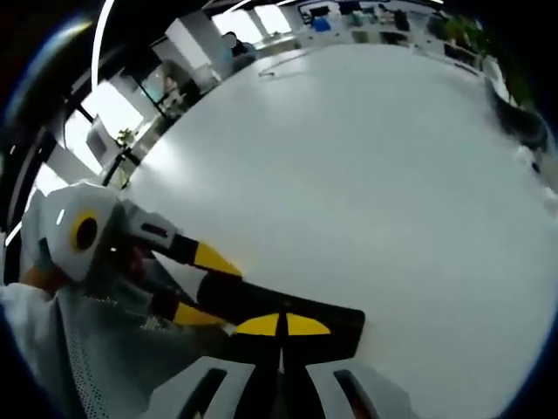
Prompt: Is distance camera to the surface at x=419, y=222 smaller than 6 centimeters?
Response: No.

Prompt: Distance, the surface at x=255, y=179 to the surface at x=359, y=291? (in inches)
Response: 7.0 inches.

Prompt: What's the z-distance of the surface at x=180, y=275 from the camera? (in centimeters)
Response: 20.3 centimeters.

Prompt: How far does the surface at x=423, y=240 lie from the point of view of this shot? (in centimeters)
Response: 12.2 centimeters.

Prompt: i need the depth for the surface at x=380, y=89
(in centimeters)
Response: 24.0 centimeters.

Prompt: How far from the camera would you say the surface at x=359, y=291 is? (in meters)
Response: 0.127 meters.

